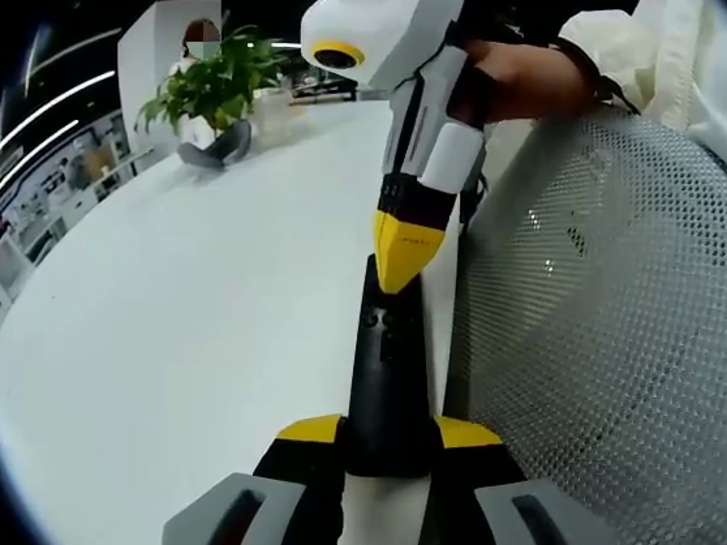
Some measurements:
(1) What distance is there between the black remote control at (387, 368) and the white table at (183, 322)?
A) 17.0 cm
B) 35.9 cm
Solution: A
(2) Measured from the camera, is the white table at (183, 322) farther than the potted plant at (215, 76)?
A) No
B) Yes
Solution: A
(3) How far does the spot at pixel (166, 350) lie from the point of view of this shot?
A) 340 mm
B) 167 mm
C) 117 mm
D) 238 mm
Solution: B
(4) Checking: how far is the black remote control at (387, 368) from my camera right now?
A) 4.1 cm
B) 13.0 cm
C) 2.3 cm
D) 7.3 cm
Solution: B
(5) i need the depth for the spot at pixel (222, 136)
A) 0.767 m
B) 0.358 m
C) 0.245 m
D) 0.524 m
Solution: D
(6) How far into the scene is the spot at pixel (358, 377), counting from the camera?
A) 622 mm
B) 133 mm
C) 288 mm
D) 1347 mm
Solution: B
